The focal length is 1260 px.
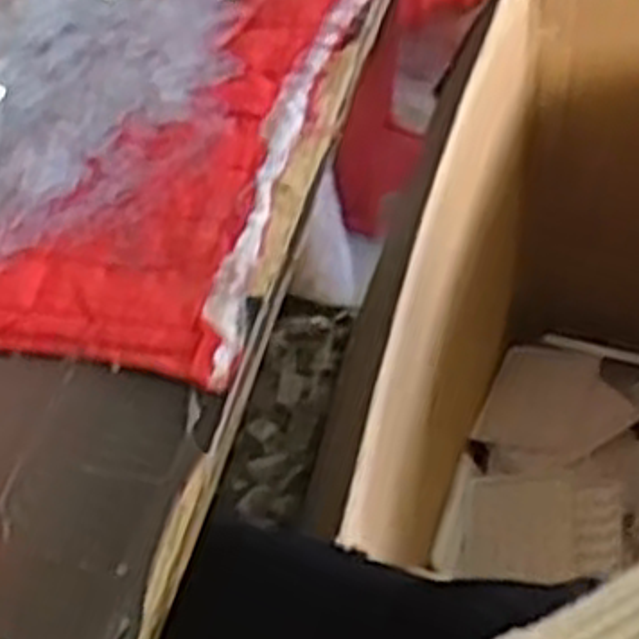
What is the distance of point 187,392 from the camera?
1.556ft

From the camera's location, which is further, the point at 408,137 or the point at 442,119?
the point at 408,137

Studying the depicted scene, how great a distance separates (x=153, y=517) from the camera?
0.450 metres

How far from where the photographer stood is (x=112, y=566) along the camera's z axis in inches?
17.32

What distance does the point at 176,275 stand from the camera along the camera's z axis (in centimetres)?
51.0

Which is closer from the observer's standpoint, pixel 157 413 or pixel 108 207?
pixel 157 413

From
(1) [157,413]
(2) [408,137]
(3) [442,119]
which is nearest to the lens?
(1) [157,413]

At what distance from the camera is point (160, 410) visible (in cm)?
47.3

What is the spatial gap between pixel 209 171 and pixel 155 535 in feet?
0.540

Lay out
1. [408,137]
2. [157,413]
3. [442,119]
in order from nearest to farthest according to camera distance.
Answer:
1. [157,413]
2. [442,119]
3. [408,137]

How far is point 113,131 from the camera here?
0.545 meters

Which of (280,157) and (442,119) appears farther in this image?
(442,119)

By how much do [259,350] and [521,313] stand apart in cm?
74.2

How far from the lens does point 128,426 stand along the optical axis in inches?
18.55

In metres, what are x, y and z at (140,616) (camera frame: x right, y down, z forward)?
(-0.062, 0.103, 0.429)

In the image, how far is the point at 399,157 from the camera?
130.2cm

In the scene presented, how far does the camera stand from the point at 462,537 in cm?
108.3

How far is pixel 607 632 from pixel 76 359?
24.8cm

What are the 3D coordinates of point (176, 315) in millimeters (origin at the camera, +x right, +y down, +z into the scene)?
(-56, -1, 491)

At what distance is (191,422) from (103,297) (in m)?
0.069

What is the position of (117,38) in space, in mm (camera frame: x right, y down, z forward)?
(-90, -125, 573)

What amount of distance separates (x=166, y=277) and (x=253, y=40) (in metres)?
0.132

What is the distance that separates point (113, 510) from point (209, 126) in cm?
18.0
